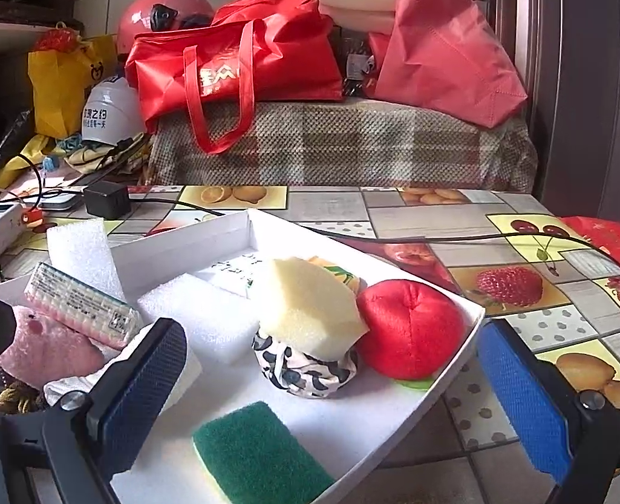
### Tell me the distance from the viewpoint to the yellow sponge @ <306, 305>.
Approximately 0.18 m.

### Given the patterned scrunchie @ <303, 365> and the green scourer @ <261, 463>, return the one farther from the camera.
The patterned scrunchie.

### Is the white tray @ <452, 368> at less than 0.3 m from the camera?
Yes.

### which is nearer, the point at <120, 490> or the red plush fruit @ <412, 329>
The point at <120, 490>.

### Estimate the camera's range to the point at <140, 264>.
Approximately 0.30 m.

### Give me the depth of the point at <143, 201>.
Approximately 0.50 m.

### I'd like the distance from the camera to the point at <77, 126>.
Approximately 0.74 m.

